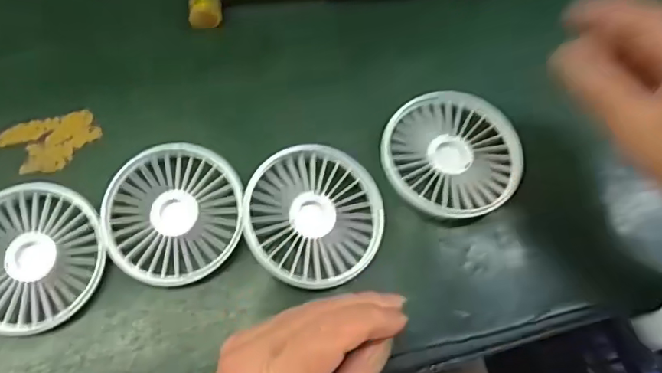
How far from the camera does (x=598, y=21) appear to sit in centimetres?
31.0

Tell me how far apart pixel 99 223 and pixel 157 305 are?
63mm

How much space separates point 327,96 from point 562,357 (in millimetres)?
639

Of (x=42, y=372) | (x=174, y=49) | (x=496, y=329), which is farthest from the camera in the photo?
(x=174, y=49)

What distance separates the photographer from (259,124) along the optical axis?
373 mm

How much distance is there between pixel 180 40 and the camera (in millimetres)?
378

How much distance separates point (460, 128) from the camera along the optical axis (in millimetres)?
369

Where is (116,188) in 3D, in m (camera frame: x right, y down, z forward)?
(-0.139, 0.001, 0.327)

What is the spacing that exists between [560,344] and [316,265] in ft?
2.099

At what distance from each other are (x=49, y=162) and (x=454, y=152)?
274 millimetres

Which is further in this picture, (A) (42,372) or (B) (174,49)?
(B) (174,49)

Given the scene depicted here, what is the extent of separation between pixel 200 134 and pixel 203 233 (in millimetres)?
73

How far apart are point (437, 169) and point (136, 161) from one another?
0.652 feet

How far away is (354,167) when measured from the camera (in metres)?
0.350

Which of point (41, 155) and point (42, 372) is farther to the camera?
point (41, 155)

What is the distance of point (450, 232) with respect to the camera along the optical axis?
34.9cm

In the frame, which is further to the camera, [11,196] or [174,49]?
[174,49]

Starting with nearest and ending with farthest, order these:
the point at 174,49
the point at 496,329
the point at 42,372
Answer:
the point at 42,372
the point at 496,329
the point at 174,49

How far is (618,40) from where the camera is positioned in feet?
0.994

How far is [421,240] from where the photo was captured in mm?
348

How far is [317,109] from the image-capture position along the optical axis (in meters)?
0.396

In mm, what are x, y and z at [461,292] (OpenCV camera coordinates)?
(80, 66, 338)

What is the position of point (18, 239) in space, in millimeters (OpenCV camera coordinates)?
(-195, 33, 309)
